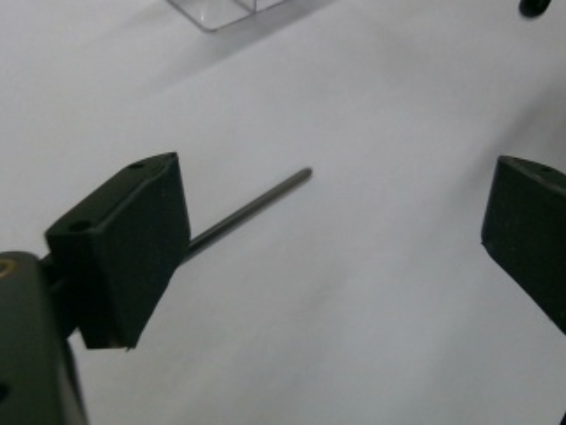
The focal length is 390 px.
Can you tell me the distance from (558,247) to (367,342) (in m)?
0.12

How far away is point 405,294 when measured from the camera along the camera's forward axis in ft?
0.62

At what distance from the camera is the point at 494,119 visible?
262mm

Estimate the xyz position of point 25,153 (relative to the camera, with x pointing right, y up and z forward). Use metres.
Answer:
(-0.135, 0.031, 0.213)

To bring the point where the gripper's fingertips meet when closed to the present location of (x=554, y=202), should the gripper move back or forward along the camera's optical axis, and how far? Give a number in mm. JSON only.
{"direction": "back", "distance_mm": 34}

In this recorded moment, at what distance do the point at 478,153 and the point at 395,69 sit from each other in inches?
3.46

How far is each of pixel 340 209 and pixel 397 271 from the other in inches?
1.79

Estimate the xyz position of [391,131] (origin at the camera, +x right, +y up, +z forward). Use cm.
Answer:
(7.1, 5.3, 24.6)

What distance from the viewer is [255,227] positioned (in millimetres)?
202

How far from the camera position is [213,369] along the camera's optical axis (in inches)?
6.51

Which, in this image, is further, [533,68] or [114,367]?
[533,68]

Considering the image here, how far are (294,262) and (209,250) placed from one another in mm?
42

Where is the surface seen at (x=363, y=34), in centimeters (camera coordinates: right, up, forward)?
(6.3, 14.0, 29.6)

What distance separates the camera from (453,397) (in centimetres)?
16.6

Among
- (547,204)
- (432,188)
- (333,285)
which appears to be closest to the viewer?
(547,204)

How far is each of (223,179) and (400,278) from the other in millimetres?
109

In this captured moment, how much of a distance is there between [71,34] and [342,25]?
191 mm

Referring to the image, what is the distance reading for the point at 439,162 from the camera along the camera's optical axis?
0.776 feet

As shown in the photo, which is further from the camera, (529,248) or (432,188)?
(432,188)

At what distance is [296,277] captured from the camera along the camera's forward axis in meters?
0.19

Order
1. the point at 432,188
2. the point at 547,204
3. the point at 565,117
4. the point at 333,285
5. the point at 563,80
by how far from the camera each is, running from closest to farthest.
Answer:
the point at 547,204, the point at 333,285, the point at 432,188, the point at 565,117, the point at 563,80

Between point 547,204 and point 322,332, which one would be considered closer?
point 547,204

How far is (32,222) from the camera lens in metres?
0.19

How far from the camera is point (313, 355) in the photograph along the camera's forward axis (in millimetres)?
171

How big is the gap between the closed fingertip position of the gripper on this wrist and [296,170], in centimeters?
11.8

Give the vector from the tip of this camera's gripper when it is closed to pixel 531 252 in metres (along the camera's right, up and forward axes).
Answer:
(0.041, -0.013, -0.027)

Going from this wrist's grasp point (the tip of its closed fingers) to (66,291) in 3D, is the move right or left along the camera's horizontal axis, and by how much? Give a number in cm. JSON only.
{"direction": "left", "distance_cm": 5.3}
